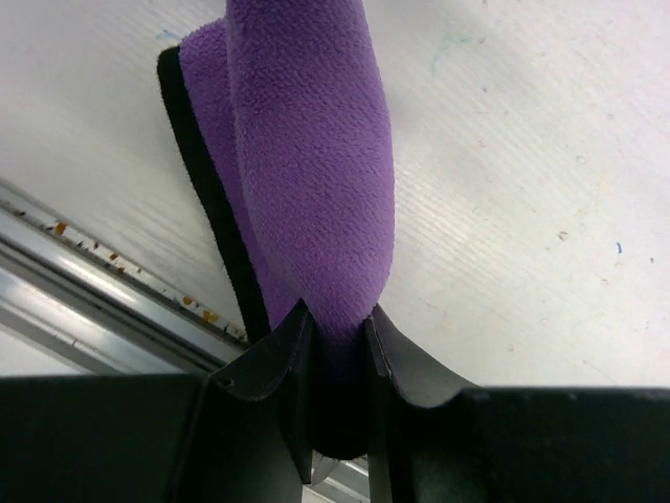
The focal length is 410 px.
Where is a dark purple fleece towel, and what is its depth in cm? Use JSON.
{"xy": [312, 126], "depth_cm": 12.1}
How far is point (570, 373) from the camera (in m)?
0.195
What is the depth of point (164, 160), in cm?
16.0
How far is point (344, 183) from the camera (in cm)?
12.1
